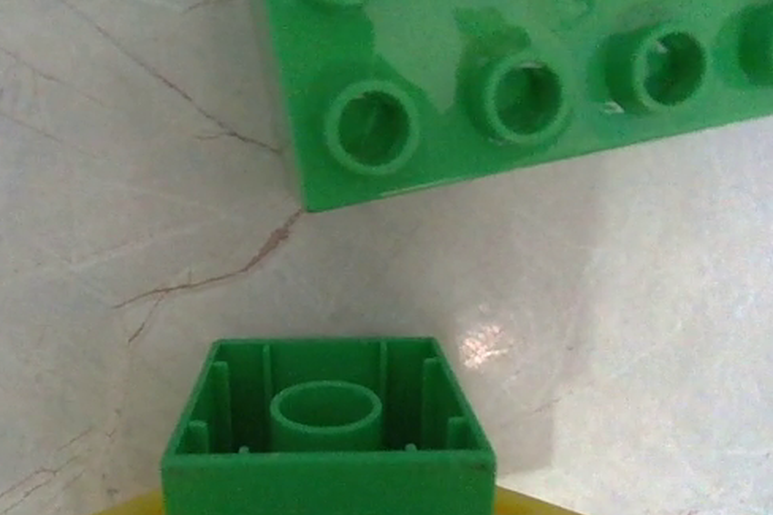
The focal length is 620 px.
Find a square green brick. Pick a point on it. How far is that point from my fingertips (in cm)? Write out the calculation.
Where the fingertips would meet: at (329, 513), depth ≈ 9.3 cm
Square green brick: at (327, 469), depth ≈ 5.9 cm
Forward = object depth - fingertip depth = 5.9 - 9.3 = -3.4 cm
Right of the fingertips ≈ 0.0 cm
Down from the fingertips ≈ -1.7 cm
Straight-line distance = √(forward² + right² + down²) = √((-3.4)² + 0.0² + (-1.7)²) = 3.8 cm
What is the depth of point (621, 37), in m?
0.065
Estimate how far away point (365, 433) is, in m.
0.073
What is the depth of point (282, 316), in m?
0.088
